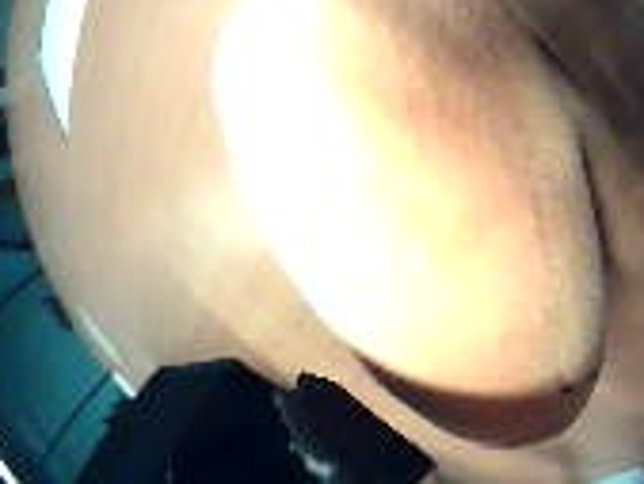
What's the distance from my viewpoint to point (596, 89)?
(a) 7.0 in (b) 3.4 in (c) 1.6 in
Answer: (c) 1.6 in
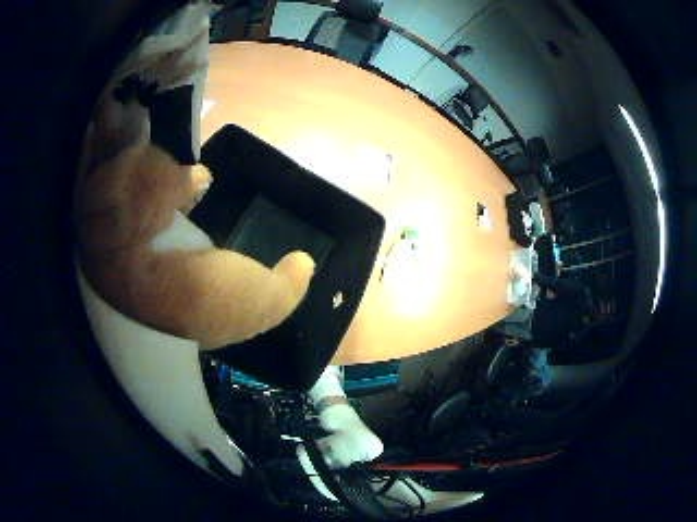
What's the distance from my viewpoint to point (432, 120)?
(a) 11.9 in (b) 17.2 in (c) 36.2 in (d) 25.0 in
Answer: (c) 36.2 in
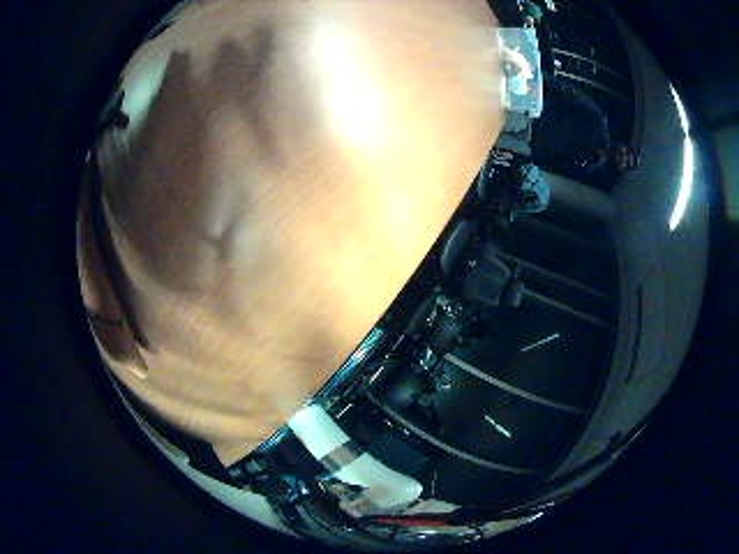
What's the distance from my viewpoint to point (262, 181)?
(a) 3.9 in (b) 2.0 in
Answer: (a) 3.9 in
